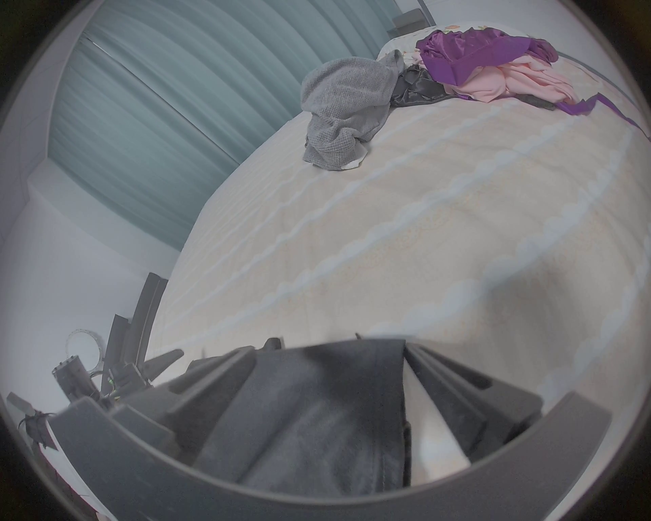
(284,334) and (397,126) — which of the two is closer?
(284,334)

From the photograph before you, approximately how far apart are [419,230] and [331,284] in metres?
0.084

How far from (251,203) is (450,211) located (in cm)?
39.4

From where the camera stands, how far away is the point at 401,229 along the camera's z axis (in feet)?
0.442

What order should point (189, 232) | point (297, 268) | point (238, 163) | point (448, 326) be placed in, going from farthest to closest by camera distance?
point (189, 232)
point (238, 163)
point (297, 268)
point (448, 326)

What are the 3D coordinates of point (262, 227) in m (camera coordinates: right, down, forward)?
(-0.104, -0.055, 0.281)

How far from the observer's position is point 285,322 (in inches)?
6.32

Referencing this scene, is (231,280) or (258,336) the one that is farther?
(231,280)

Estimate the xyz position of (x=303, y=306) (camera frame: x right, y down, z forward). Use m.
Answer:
(-0.019, 0.041, 0.157)

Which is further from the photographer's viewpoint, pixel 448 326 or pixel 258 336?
pixel 258 336

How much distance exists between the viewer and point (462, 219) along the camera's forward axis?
107mm

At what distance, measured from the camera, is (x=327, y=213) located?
7.79 inches

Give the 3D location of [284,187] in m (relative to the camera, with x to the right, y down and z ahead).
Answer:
(-0.076, -0.138, 0.310)

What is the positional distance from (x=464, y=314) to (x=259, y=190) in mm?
446

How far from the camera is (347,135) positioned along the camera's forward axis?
0.183 metres

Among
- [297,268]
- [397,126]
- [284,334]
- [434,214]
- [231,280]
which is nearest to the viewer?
[434,214]

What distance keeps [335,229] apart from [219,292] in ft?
0.771

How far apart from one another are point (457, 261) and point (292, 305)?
0.465 ft

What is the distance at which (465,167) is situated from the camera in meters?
0.120

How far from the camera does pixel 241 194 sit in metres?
0.504

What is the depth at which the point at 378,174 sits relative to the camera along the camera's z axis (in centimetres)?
18.0

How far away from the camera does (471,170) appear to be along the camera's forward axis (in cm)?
11.6

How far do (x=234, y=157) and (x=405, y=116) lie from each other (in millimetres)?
1502
